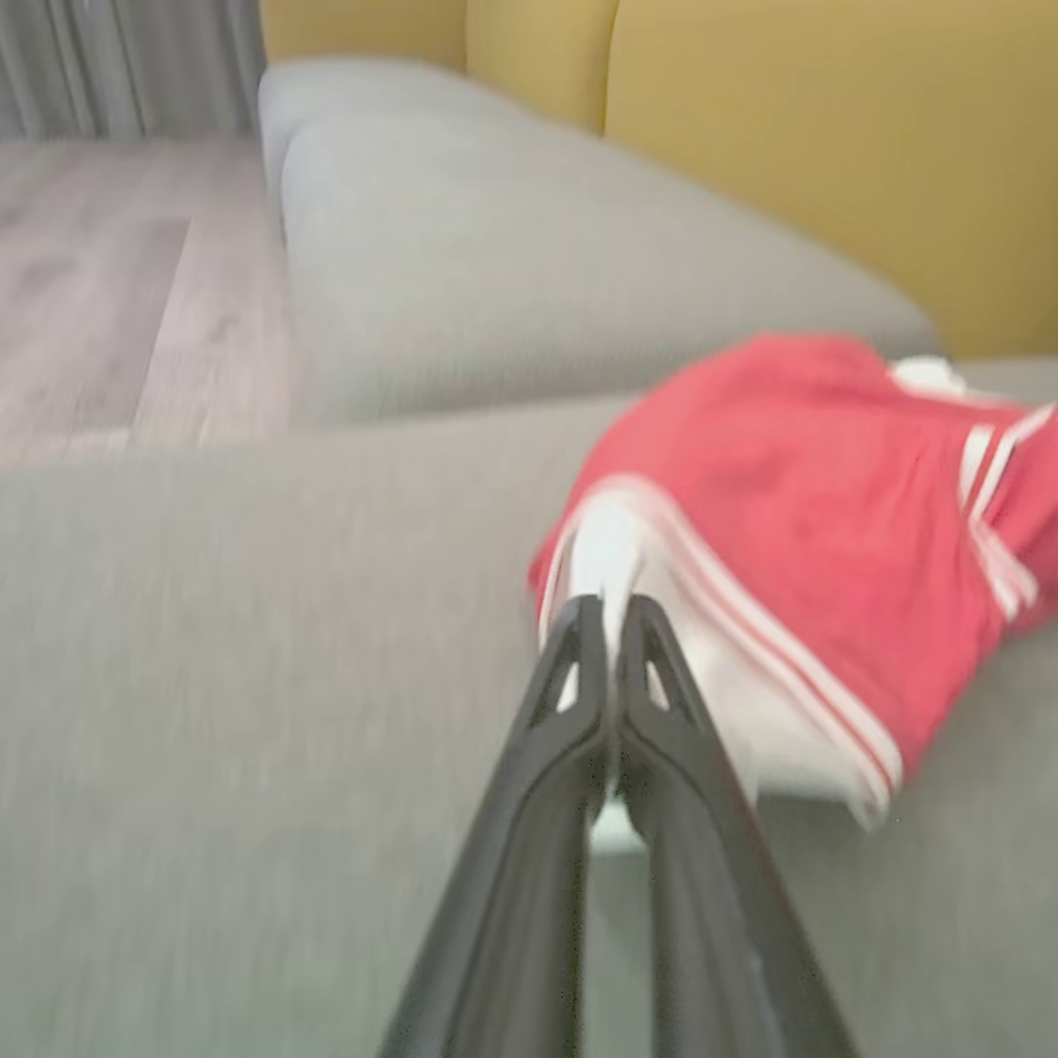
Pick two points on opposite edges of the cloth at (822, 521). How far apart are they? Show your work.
Real size ≈ 12.8 cm
Edge pixels: (652, 393), (992, 649)
Size in the image = sqrt((992 - 652)^2 + (649 - 393)^2) = 426 px
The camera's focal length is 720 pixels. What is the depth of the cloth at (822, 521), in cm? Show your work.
Depth = focal length * real size / size in the image = 720 * 12.8 / 426 = 21.6 cm
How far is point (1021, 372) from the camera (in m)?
0.482
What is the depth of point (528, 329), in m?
0.527
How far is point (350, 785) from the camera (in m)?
0.173
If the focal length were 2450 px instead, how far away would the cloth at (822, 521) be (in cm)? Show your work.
Depth = focal length * real size / size in the image = 2450 * 12.8 / 426 = 73.6 cm
